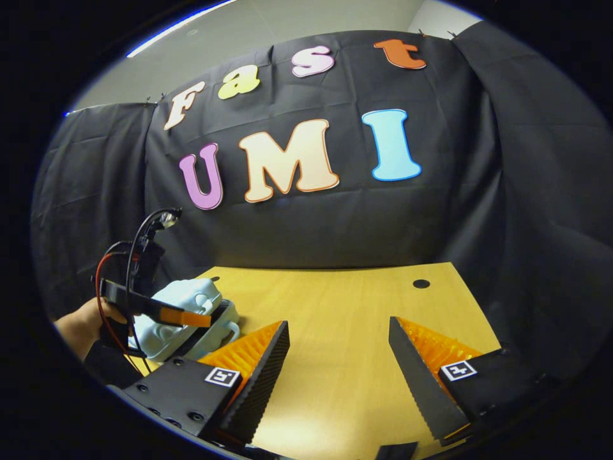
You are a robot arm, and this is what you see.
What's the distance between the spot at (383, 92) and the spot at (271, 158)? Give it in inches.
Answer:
Between the spot at (383, 92) and the spot at (271, 158), the distance is 20.9 inches.
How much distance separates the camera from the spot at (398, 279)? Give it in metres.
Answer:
From the lens, the spot at (398, 279) is about 0.608 metres away.
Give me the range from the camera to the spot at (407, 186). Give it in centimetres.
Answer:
Relative to the camera, the spot at (407, 186) sits at a depth of 62.4 centimetres.
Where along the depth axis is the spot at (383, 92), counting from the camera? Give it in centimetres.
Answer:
The range from the camera to the spot at (383, 92) is 57.8 centimetres.
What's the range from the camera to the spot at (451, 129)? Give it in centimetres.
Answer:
Relative to the camera, the spot at (451, 129) sits at a depth of 52.3 centimetres.
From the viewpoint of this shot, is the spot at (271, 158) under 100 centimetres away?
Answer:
Yes
